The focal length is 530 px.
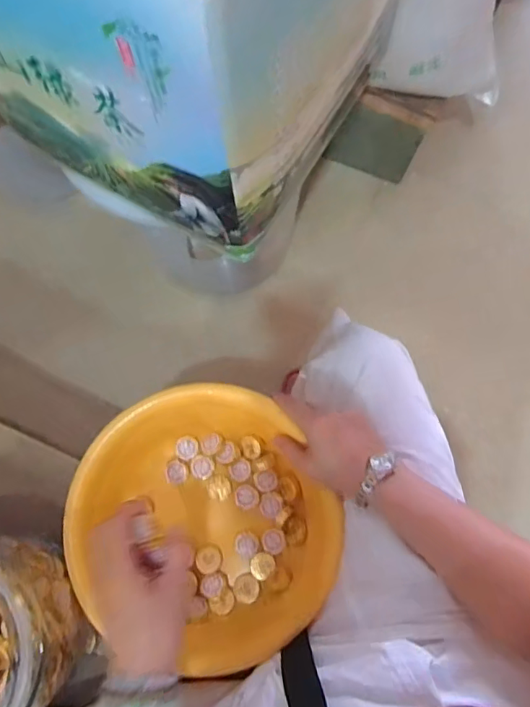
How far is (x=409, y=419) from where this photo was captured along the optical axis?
0.58 meters

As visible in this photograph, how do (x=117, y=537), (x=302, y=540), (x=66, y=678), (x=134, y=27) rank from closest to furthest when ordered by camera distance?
(x=134, y=27), (x=117, y=537), (x=66, y=678), (x=302, y=540)

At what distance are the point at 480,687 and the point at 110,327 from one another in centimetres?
95.6

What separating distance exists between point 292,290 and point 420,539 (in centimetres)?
72.9

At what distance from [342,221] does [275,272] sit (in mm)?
202

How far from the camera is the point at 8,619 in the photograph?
44.0 centimetres

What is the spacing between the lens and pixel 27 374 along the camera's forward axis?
1.20m

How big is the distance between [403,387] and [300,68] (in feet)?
1.13

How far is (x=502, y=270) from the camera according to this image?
116.7 cm

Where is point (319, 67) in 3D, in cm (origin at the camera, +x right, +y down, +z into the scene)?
(5.1, -26.6, 49.5)

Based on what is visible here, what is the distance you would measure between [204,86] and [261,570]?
49.8cm

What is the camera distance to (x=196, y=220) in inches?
23.87

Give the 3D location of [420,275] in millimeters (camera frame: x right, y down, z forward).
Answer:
(350, -175, 1194)

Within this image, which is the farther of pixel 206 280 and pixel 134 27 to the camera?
pixel 206 280

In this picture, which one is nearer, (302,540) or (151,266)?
(302,540)

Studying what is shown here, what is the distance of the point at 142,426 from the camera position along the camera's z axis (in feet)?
1.96

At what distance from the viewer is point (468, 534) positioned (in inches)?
18.76

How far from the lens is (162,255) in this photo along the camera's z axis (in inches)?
44.66

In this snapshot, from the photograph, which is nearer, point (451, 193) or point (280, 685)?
point (280, 685)

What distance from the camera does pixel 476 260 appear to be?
117.9 centimetres

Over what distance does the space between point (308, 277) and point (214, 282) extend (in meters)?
0.21

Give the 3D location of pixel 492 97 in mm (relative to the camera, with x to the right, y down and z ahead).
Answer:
(450, -504, 1047)

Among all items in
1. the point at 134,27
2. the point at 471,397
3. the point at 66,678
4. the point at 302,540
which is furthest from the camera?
the point at 471,397
